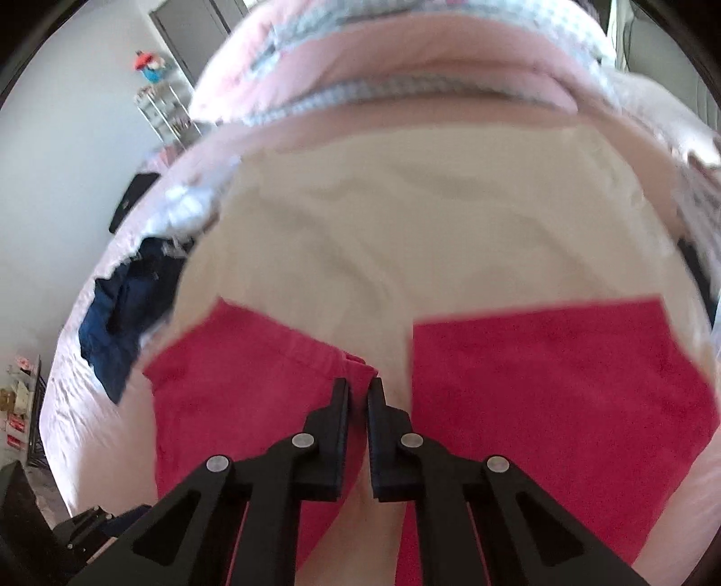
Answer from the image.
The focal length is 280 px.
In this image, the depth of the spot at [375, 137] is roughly 30.0 cm.
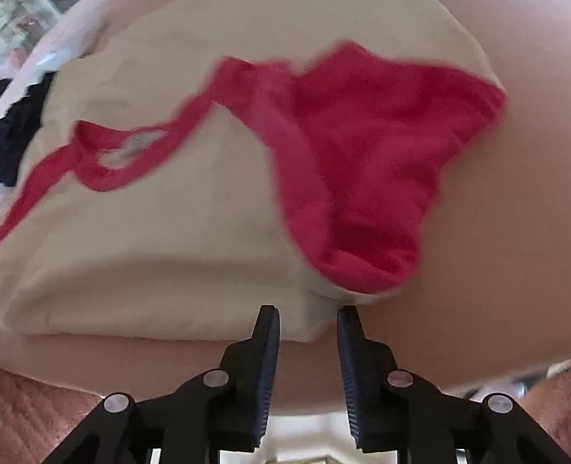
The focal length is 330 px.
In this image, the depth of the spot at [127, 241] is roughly 20.6 cm.
